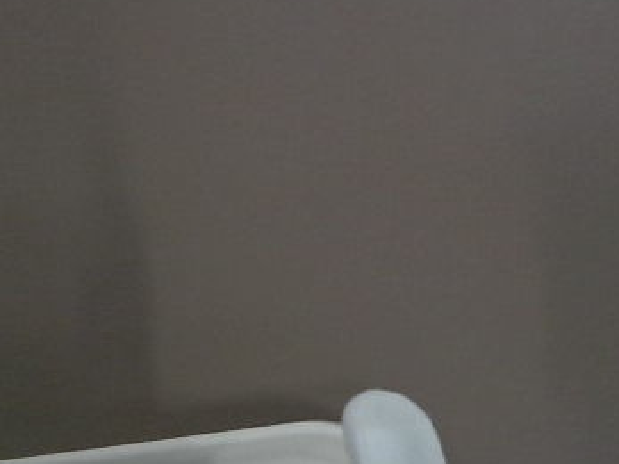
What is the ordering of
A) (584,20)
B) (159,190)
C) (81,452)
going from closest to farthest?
(81,452) < (159,190) < (584,20)

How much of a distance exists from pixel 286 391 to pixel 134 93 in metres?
0.099

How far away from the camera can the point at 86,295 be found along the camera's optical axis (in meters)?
0.241

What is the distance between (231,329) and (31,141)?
3.09 inches

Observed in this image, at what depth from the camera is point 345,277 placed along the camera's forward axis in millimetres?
248

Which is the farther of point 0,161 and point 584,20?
point 584,20

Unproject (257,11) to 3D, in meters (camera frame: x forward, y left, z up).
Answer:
(0.260, 0.016, 0.067)

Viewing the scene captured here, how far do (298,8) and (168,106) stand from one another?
5.1 cm

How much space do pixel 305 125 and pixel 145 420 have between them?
0.324ft

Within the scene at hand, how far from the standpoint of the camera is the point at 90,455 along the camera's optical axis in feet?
0.745

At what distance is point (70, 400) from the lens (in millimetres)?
236

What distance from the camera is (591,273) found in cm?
25.5

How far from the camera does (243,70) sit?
10.10 inches

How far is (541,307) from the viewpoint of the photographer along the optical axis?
0.252 metres

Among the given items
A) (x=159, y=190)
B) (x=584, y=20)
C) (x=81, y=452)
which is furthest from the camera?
(x=584, y=20)

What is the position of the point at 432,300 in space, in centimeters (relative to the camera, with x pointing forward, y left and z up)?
(24.9, -3.7, -2.1)

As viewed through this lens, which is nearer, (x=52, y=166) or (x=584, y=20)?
(x=52, y=166)

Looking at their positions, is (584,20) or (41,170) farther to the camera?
(584,20)

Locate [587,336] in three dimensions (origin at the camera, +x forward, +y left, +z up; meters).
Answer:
(0.252, -0.086, -0.032)

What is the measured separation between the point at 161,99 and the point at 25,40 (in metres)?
0.042

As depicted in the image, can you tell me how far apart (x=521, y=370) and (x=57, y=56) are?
0.547 ft

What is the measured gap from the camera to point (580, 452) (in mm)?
245

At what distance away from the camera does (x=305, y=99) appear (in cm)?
25.7
